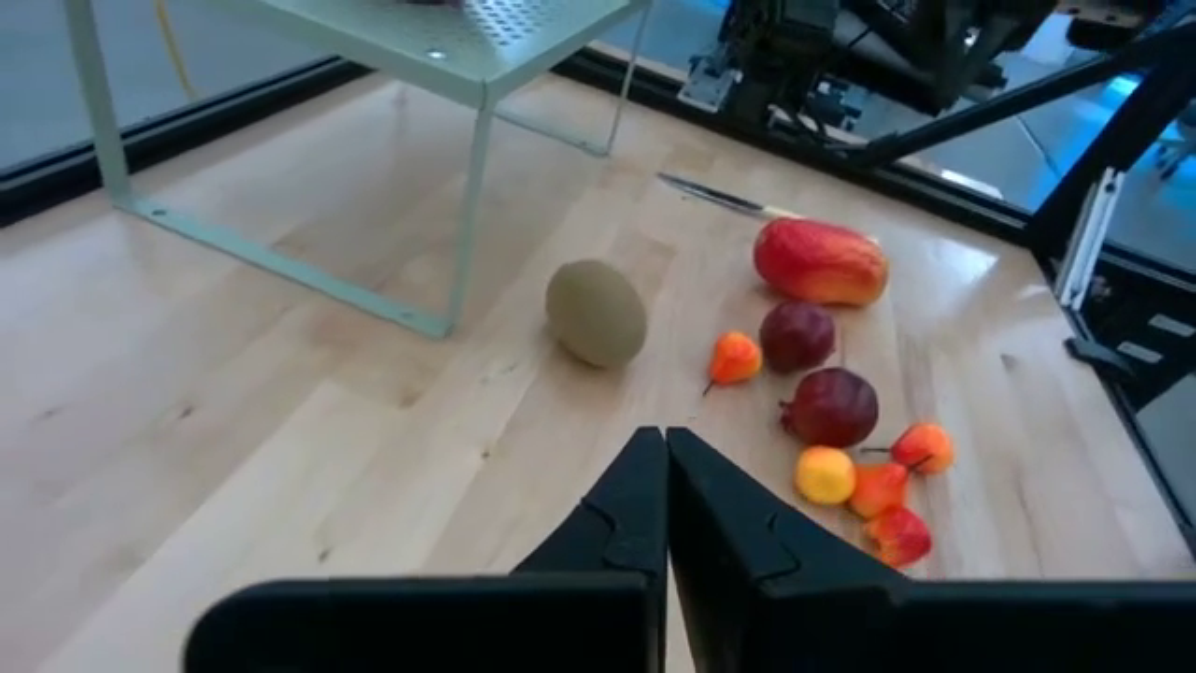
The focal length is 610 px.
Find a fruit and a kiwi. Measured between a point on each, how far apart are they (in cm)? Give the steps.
Fruit: at (825, 264), depth ≈ 44.4 cm
Kiwi: at (595, 309), depth ≈ 34.6 cm
Gap across the image ≈ 17.2 cm
Depth gap = 44.4 − 34.6 = 9.8 cm
Distance = √(gap across the image² + depth gap²) = √(17.2² + 9.8²) = 19.8 cm
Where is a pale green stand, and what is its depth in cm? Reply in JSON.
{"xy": [475, 49], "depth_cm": 28.3}
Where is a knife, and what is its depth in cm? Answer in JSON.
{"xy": [744, 206], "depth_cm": 57.2}
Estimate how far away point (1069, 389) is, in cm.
48.1
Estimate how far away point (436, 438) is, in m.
0.300
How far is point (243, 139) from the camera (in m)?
0.454
